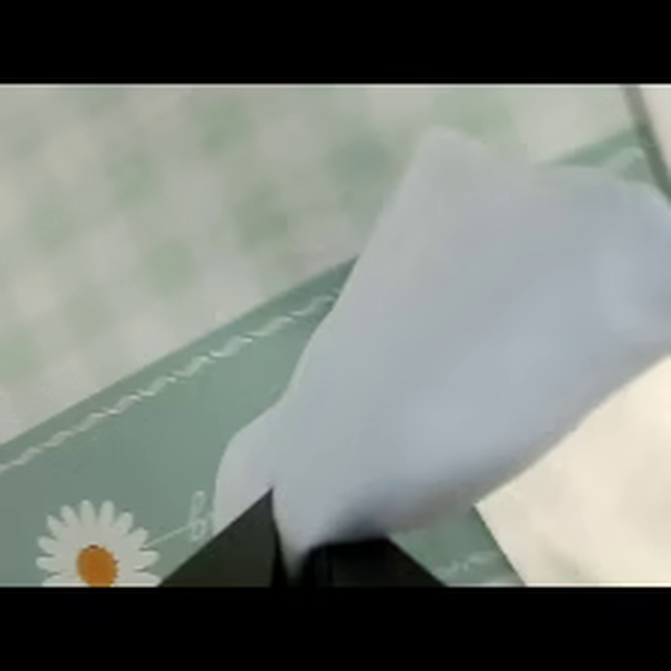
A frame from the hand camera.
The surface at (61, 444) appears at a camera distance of 0.603 m.
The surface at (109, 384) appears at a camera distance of 0.585 m.
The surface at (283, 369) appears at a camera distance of 0.537 m.
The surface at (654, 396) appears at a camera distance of 0.460 m.
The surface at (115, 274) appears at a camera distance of 0.573 m.
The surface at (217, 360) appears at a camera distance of 0.554 m.
